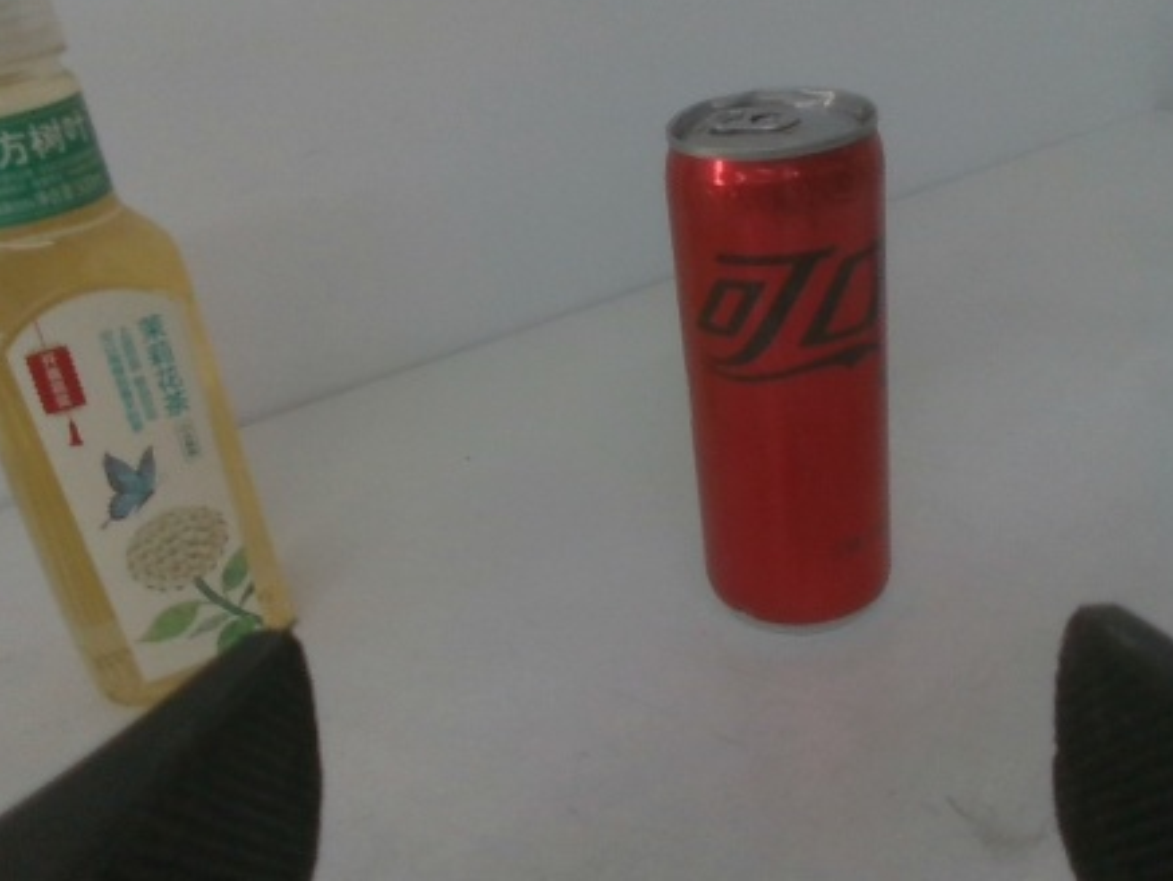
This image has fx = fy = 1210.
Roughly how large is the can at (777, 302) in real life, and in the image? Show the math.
Real size ≈ 15.4 cm
Edge pixels: (774, 89), (782, 624)
Apparent size = √((782 - 774)² + (624 - 89)²) = 535 px
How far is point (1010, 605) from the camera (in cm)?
36.2
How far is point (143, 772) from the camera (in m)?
0.087
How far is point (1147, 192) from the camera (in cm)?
65.7
